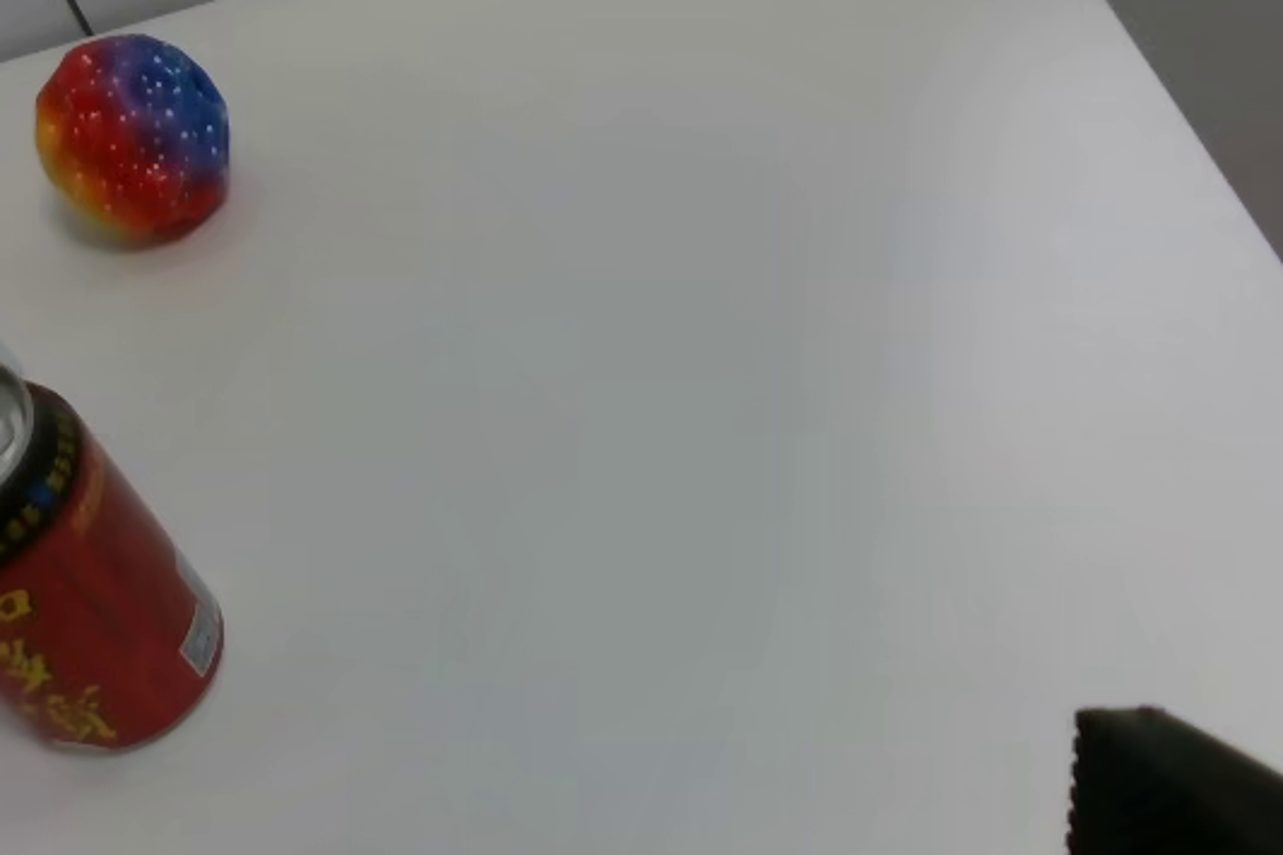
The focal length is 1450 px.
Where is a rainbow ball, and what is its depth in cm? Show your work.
Position in the image: (131, 114)
Opposite edges: (132, 34), (132, 237)
Size in pixels = 237 - 34 = 203 px
True size ≈ 6.8 cm
Distance from the camera = focal length · true size / size in pixels = 1450 · 6.8 / 203 = 48.6 cm
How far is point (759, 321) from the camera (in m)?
0.467
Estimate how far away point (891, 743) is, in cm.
36.6
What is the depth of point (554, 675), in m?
0.396
